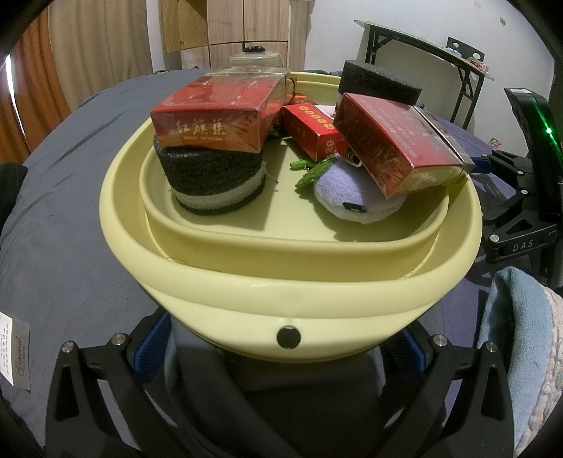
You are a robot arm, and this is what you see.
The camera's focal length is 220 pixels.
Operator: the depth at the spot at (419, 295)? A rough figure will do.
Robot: It's about 7 centimetres away.
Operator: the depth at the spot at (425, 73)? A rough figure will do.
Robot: It's about 112 centimetres away.
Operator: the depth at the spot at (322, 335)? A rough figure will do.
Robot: It's about 6 centimetres away.
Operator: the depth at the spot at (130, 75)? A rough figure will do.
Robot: It's about 109 centimetres away.
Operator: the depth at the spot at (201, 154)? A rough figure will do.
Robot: It's about 10 centimetres away.
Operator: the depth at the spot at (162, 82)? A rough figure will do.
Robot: It's about 31 centimetres away.
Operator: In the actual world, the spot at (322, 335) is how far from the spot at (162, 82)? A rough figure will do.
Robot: They're about 49 centimetres apart.
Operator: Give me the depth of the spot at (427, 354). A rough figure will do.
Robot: Around 6 centimetres.
